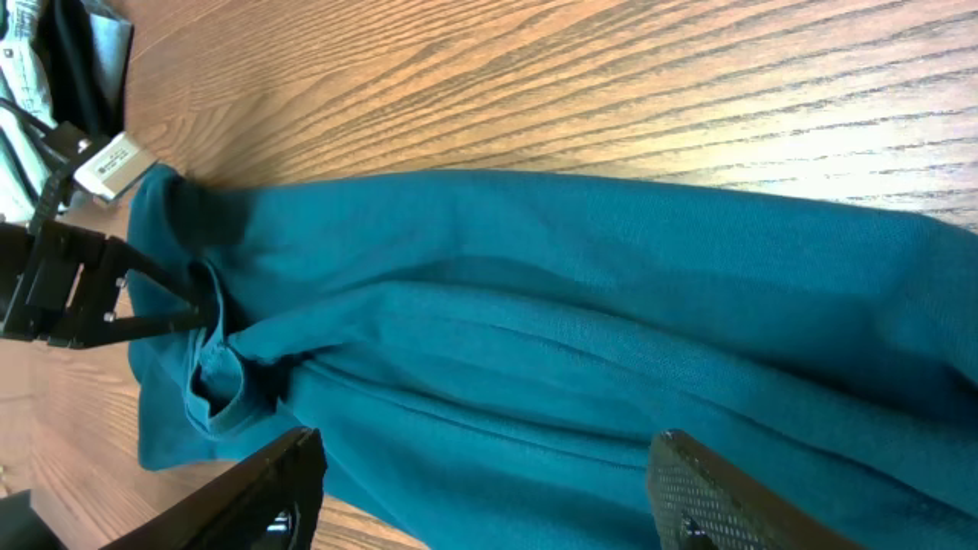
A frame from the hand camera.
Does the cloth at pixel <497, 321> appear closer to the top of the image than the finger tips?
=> yes
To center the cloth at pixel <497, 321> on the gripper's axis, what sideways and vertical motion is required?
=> 0.5 cm right; 4.9 cm down
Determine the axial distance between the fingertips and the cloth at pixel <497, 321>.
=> 13.6 cm
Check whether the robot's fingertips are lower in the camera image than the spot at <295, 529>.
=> no
